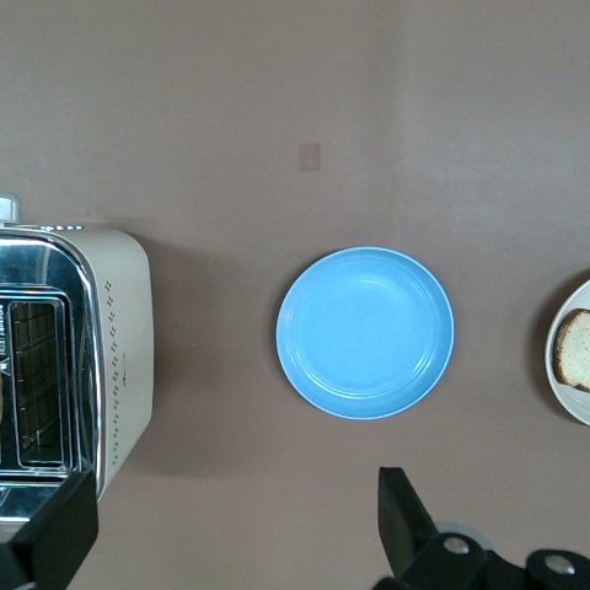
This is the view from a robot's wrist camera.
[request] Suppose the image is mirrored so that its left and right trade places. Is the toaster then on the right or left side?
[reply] right
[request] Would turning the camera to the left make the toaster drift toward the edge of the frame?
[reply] no
